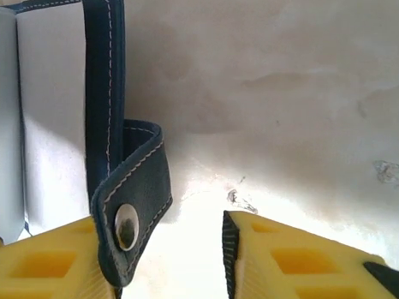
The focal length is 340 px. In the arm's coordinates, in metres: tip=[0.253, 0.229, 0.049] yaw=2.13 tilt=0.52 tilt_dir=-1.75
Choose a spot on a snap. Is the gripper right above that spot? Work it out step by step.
Snap: pixel (125, 223)
Where the gripper would land: (174, 227)
Error right in the picture ≈ -0.004 m
Error up in the picture ≈ 0.009 m
Picture right, in the arm's axes = (cos(yaw), sin(yaw)) = (cos(2.13), sin(2.13)) = (-0.531, 0.848)
Picture up, in the arm's axes = (-sin(yaw), cos(yaw)) = (-0.848, -0.531)
Move = error right × picture right + error up × picture up = -0.004 × (-0.531, 0.848) + 0.009 × (-0.848, -0.531) = (-0.006, -0.008) m
Goal = tip + move = (0.253, 0.229) + (-0.006, -0.008) = (0.247, 0.221) m
Length of the move = √((-0.006)² + (-0.008)²) = 0.010 m
Lined up (within 0.02 m)? 0.010 < 0.02, so yes
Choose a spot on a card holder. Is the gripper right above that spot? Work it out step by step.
Card holder: pixel (103, 87)
Where the gripper would land: (174, 227)
Error right in the picture ≈ -0.026 m
Error up in the picture ≈ 0.038 m
Picture right, in the arm's axes = (cos(yaw), sin(yaw)) = (cos(2.13), sin(2.13)) = (-0.531, 0.848)
Picture up, in the arm's axes = (-sin(yaw), cos(yaw)) = (-0.848, -0.531)
Move = error right × picture right + error up × picture up = -0.026 × (-0.531, 0.848) + 0.038 × (-0.848, -0.531) = (-0.018, -0.042) m
Goal = tip + move = (0.253, 0.229) + (-0.018, -0.042) = (0.235, 0.187) m
Length of the move = √((-0.018)² + (-0.042)²) = 0.046 m
Lined up (within 0.02 m)? 0.046 ≥ 0.02, so no
